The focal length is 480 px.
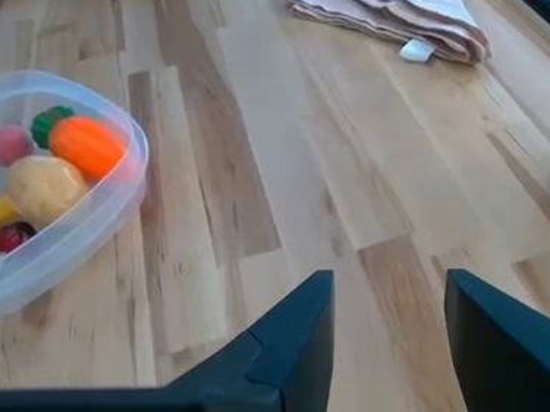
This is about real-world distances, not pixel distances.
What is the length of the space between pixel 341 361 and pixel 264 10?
0.37 metres

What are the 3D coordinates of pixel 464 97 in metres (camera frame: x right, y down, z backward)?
(0.160, -0.092, -0.383)

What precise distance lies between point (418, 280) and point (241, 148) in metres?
0.17

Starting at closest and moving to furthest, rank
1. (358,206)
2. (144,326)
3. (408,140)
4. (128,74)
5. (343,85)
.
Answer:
(144,326) → (358,206) → (408,140) → (343,85) → (128,74)

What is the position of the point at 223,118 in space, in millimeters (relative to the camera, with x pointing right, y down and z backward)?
(-40, -72, -401)

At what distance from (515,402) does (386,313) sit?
219mm

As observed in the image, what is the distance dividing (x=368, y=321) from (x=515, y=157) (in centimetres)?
17.5

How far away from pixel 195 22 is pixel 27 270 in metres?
0.31

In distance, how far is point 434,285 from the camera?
0.938 ft

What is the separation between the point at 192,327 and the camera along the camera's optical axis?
29.2 cm

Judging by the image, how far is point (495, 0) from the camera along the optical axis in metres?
0.47

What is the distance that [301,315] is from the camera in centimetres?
8.0

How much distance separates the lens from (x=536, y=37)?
424 mm

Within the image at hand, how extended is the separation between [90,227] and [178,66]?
0.663 feet

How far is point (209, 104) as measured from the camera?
1.357 feet

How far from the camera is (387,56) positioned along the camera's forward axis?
1.403 ft

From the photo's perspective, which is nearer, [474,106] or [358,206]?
[358,206]

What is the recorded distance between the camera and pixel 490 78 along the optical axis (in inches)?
15.51

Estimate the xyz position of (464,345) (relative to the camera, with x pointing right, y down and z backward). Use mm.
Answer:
(37, 27, -88)

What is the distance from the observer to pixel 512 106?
0.37 meters

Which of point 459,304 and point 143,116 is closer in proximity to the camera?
point 459,304

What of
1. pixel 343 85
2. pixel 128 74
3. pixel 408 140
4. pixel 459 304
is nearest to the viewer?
pixel 459 304

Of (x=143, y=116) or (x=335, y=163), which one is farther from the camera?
(x=143, y=116)
